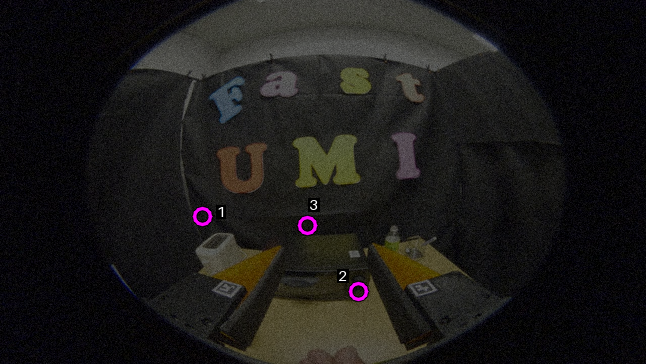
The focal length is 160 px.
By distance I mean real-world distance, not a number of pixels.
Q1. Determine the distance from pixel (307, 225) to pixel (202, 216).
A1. Roughly 68.7 centimetres

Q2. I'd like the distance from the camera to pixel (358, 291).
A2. Roughly 35.8 centimetres

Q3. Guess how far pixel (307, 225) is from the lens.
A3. Roughly 84.6 centimetres

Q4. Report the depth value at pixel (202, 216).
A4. Roughly 77.8 centimetres

